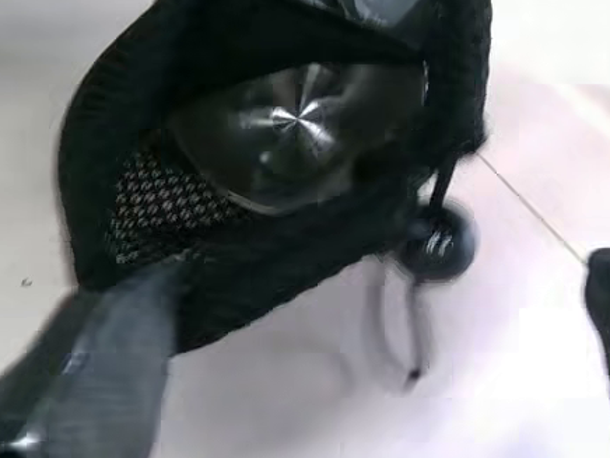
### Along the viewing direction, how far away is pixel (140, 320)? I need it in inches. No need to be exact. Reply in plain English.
In this image, the depth of pixel (140, 320) is roughly 3 inches.

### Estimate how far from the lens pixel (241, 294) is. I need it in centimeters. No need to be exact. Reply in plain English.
The distance between the lens and pixel (241, 294) is 10 centimeters.

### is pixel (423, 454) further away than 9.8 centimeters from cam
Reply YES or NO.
YES

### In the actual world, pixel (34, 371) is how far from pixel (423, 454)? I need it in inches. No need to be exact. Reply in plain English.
The real-world distance between pixel (34, 371) and pixel (423, 454) is approximately 5 inches.

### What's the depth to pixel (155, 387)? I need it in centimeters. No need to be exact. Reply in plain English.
From where the picture was taken, pixel (155, 387) is about 8 centimeters away.

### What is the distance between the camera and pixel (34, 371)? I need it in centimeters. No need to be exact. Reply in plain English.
Looking through the camera, pixel (34, 371) is about 6 centimeters away.

